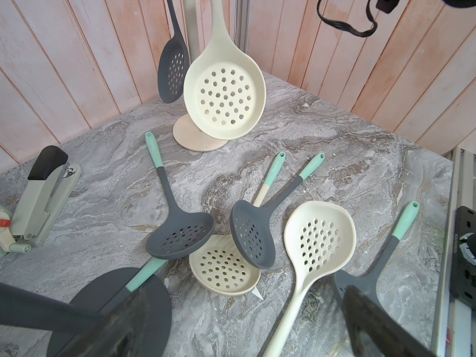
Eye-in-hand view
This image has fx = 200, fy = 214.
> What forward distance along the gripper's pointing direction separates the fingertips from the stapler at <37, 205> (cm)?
19.1 cm or so.
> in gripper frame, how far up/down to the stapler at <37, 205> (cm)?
The gripper should go 7.6 cm down.
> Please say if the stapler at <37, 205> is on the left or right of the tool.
Easy: left.
